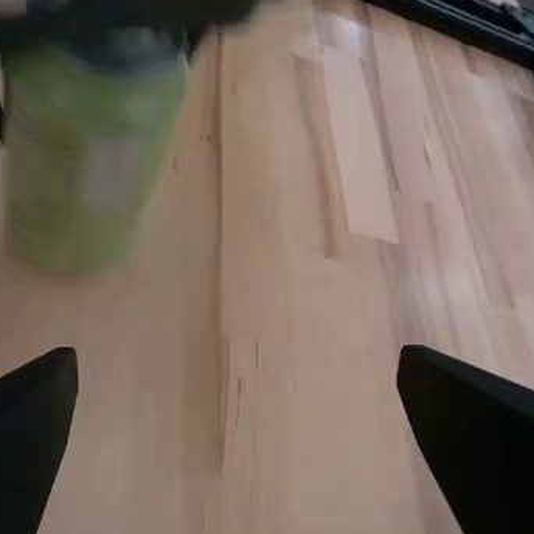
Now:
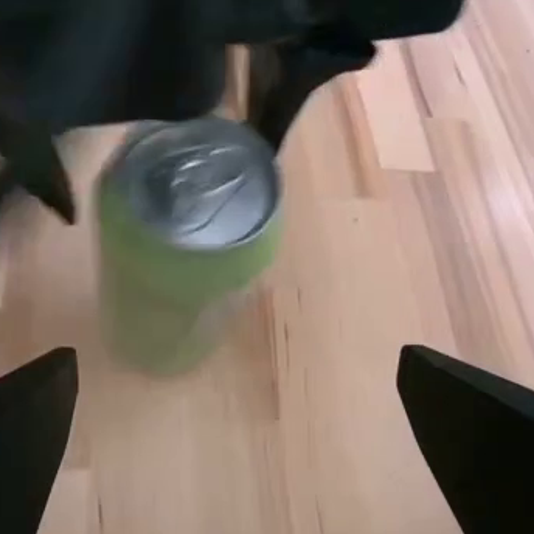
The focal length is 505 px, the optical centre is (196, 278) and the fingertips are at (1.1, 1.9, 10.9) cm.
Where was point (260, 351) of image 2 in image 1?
[210, 402]
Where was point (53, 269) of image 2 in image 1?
out of view
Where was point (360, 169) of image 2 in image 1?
[330, 230]
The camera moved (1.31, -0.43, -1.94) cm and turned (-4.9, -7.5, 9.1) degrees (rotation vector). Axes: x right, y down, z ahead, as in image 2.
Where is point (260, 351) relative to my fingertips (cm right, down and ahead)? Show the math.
In image 1: (210, 402)
Lens distortion: small
With the camera's turn undone = (210, 402) rotated by (4.9, 7.5, -9.1) degrees = (292, 350)
Shift in x = 292 - 260 = 32 px
Pixels from centre = 292 - 196 = 96 px
Depth = (focal length × move right - pixels from centre × move ahead) / shift = (505 × 1.31 - 96 × (-1.94)) / 32 = (661.55 - (-186.24)) / 32 = 847.79 / 32 = 26.5 cm
Right of the camera = (x - centre x) × depth / focal length = (260 - 196) × 26.5 / 505 = 3.4 cm
Down from the camera = (y - centre y) × depth / focal length = (351 - 278) × 26.5 / 505 = 3.8 cm
Offset = (right, down, depth) - fingertips = (3.4, 3.8, 26.5) - (1.1, 1.9, 10.9) = (2.3, 1.9, 15.6) cm
If I closed now, would that point be between the fingertips? no
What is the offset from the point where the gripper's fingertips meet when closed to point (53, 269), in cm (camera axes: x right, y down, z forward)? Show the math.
In image 1: out of view, so can't triangulate
Depth by eye ≈ 26.9 cm
Right of the camera = (x - centre x) × depth / focal length = (53 - 196) × 26.9 / 505 = -7.6 cm
Down from the camera = (y - centre y) × depth / focal length = (269 - 278) × 26.9 / 505 = -0.5 cm
Offset = (right, down, depth) - fingertips = (-7.6, -0.5, 26.9) - (1.1, 1.9, 10.9) = (-8.7, -2.4, 16.0) cm
If I closed now, would that point be between the fingertips? no
